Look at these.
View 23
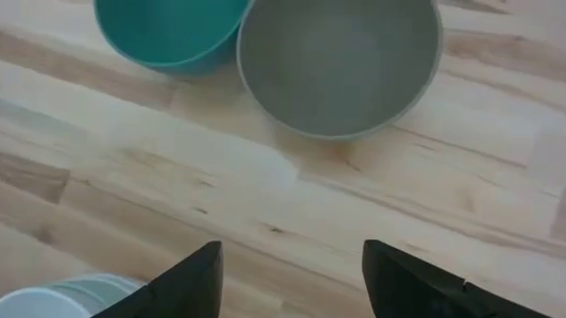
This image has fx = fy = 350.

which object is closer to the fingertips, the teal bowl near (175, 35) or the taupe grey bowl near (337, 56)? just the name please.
taupe grey bowl

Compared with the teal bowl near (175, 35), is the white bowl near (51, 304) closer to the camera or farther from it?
closer

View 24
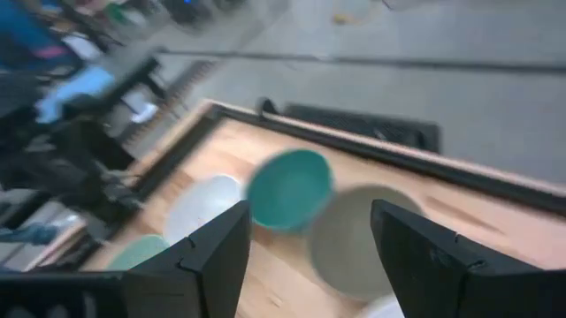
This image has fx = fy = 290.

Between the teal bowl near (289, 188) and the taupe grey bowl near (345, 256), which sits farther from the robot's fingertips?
teal bowl

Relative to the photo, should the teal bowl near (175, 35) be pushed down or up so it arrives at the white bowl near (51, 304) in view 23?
down

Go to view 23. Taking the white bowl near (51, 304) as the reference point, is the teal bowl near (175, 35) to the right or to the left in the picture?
right

